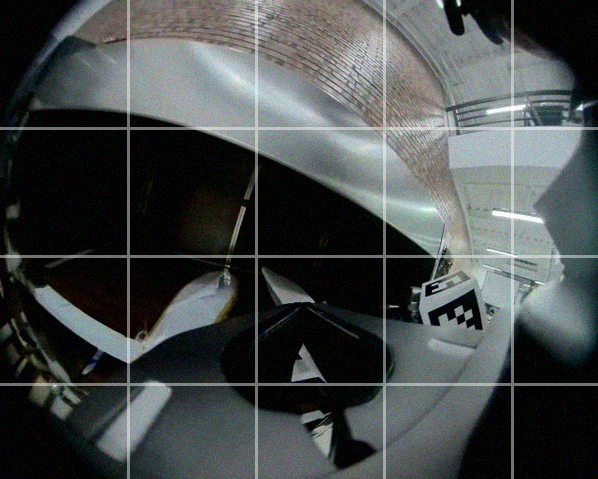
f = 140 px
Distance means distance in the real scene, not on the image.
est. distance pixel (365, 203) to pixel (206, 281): 30.1 cm
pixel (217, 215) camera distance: 43.7 cm
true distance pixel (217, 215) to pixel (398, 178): 49.6 cm
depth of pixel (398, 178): 13.0 cm
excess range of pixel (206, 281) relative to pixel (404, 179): 11.1 cm
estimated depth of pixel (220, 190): 42.8 cm
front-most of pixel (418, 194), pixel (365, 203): Pixel (365, 203)
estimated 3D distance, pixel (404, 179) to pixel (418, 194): 4.1 cm
